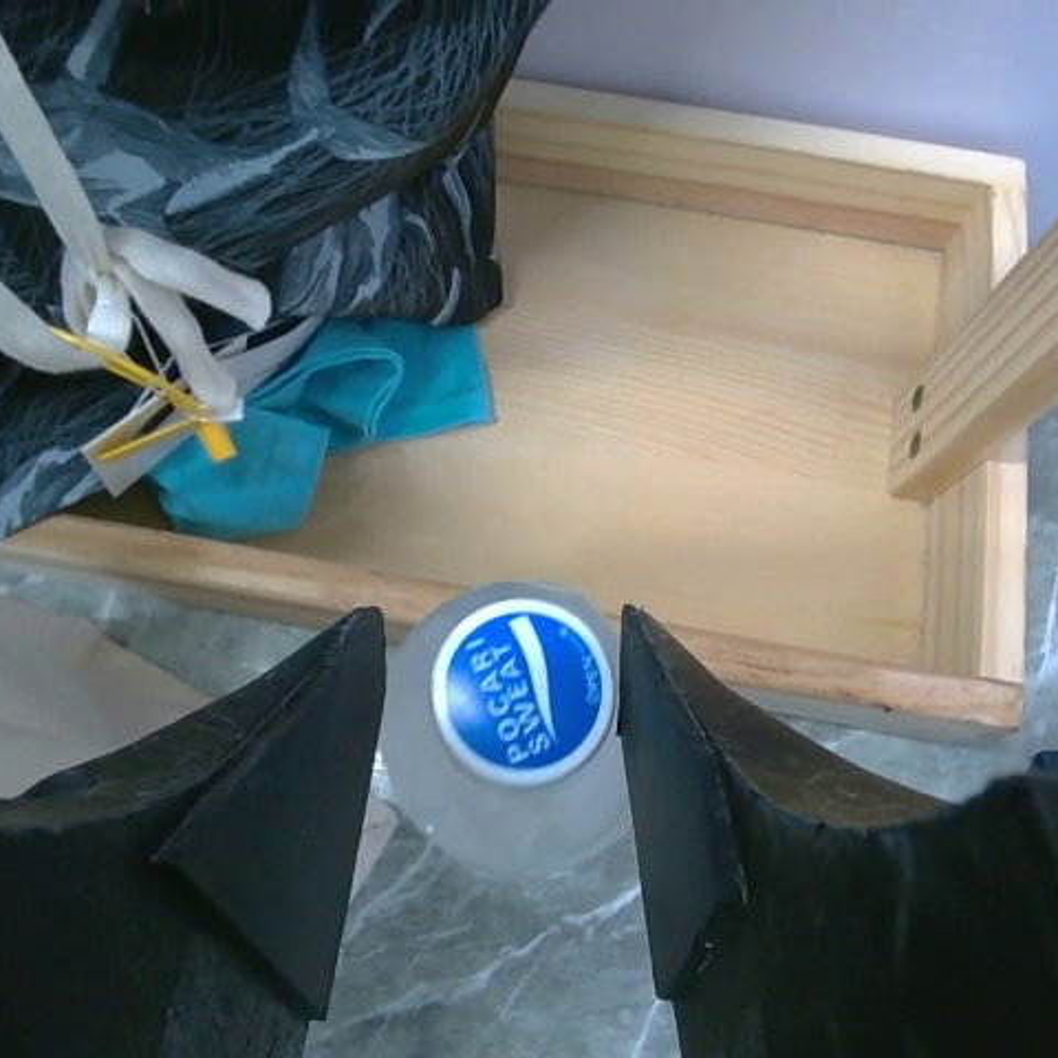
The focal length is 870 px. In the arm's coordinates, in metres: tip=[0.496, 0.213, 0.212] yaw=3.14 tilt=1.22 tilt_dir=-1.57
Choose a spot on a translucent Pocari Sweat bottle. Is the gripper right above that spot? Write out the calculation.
Translucent Pocari Sweat bottle: at (525, 699)
Where the gripper would land: (497, 631)
Error right in the picture ≈ 0.006 m
Error up in the picture ≈ -0.013 m
Picture right, in the arm's axes = (cos(yaw), sin(yaw)) = (cos(3.14), sin(3.14)) = (-1.000, 0.002)
Picture up, in the arm's axes = (-sin(yaw), cos(yaw)) = (-0.002, -1.000)
Move = error right * picture right + error up * picture up = 0.006 * (-1.000, 0.002) + (-0.013) * (-0.002, -1.000) = (-0.006, 0.013) m
New position = tip + move = (0.496, 0.213) + (-0.006, 0.013) = (0.490, 0.226) m
Length of the move = sqrt((-0.006)^2 + 0.013^2) = 0.014 m
Lined up (within 0.02 m)? 0.014 < 0.02, so yes
